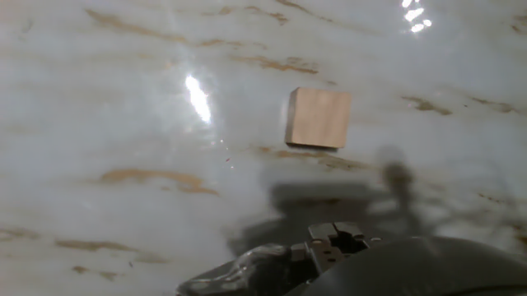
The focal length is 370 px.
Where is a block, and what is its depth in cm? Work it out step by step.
Location: (319, 107)
Endpoints: (315, 144), (321, 90)
Apparent size = √((321 − 315)² + (144 − 90)²) = 54 px
Real size ≈ 4.9 cm
Distance = focal length × real size ÷ apparent size = 370 × 4.9 ÷ 54 = 33.6 cm
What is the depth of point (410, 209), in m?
0.394
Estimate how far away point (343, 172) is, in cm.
38.5
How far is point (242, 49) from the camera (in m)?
0.370
